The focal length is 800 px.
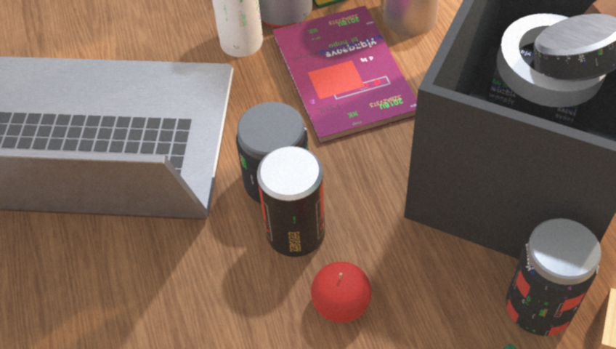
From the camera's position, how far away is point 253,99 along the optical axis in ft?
3.339

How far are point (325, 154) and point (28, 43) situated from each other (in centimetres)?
44.6

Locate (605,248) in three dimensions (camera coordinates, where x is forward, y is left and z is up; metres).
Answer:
(0.876, -0.324, -0.080)

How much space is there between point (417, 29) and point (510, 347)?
0.457 metres

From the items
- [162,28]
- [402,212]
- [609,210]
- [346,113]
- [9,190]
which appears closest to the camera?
[609,210]

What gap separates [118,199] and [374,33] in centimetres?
41.4

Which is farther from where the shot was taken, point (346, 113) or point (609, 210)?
point (346, 113)

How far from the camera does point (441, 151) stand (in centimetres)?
78.6

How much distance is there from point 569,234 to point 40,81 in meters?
0.677

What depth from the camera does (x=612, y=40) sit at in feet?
2.481

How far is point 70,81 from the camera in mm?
1032

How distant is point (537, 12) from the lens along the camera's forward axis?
976mm

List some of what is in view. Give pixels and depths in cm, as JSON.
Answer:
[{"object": "laptop", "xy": [115, 123], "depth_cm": 98.9}, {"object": "book", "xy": [344, 74], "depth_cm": 101.8}]

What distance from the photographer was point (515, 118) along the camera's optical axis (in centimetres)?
70.5

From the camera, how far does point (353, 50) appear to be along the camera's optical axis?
104.1 cm

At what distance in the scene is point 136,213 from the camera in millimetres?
908

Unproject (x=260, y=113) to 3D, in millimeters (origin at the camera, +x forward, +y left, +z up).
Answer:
(870, 52, 66)

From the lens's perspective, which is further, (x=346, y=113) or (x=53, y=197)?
(x=346, y=113)
